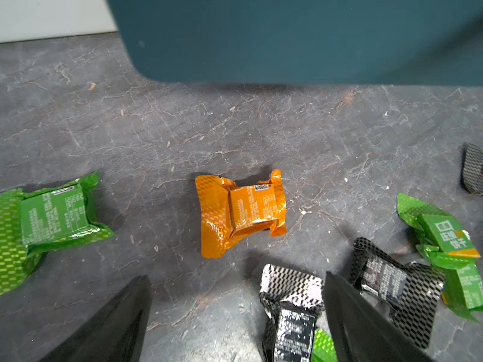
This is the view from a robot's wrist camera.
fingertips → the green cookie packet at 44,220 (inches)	6
